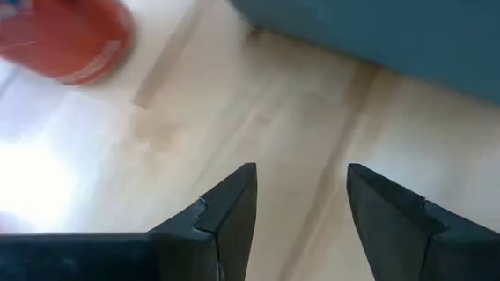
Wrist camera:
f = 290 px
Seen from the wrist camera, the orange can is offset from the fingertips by 11.1cm to the left.
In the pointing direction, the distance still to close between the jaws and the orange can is 4.4cm.
